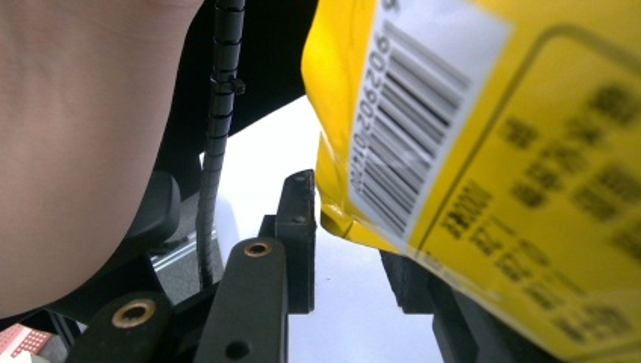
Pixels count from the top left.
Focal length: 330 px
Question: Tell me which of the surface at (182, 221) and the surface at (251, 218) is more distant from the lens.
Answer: The surface at (182, 221)

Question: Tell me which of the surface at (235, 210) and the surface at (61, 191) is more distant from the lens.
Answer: The surface at (235, 210)

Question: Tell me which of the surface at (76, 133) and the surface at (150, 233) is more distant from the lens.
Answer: The surface at (150, 233)

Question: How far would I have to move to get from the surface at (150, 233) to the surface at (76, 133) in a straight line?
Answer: 5.3 inches

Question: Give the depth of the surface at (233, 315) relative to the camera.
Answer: 2.2 inches

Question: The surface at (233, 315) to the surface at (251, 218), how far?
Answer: 9.9 inches

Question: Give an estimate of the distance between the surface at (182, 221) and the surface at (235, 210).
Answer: 43.5 inches

